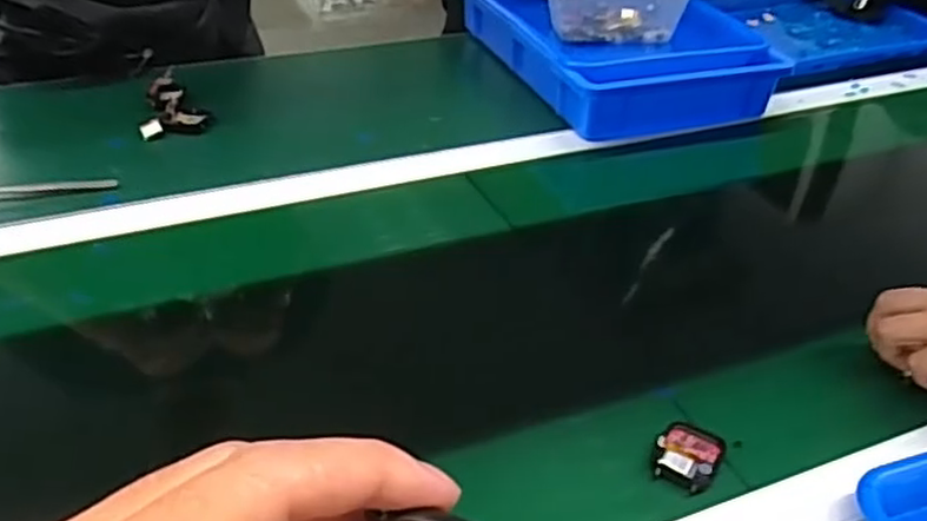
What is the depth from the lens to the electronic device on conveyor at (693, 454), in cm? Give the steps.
Opposite edges: (654, 442), (718, 471)
Actual span across the view ≈ 4.3 cm
Span in the image = √((718 - 654)² + (471 - 442)²) = 70 px
Focal length ≈ 800 px
Depth = focal length · actual span / span in the image = 800 · 4.3 / 70 = 49.1 cm
